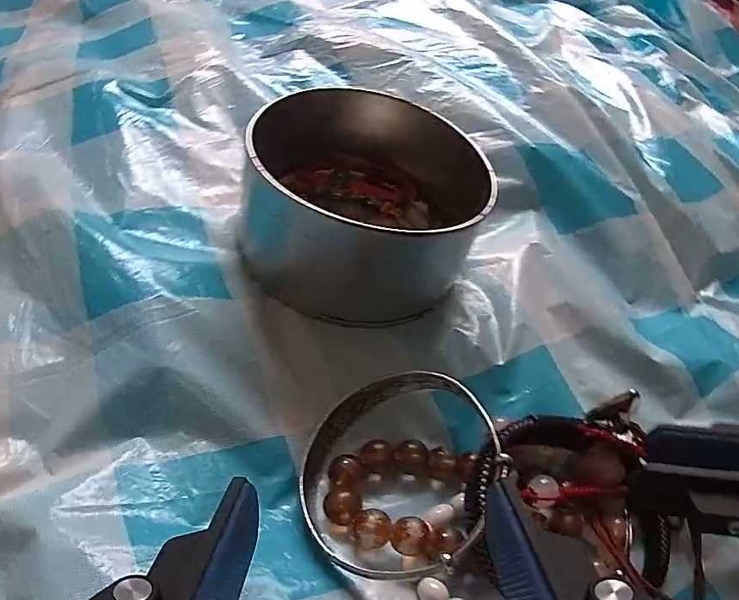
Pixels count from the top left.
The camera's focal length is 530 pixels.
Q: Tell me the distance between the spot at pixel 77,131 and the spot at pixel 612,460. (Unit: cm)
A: About 27.4 cm, straight-line.
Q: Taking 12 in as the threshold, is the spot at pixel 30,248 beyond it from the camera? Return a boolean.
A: false
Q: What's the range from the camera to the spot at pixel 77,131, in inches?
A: Roughly 8.9 in from the viewpoint.
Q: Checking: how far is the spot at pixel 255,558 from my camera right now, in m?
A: The depth is 0.127 m.
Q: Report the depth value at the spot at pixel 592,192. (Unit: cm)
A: Roughly 26.5 cm.
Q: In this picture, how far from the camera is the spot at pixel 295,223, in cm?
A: Estimated at 17.2 cm.
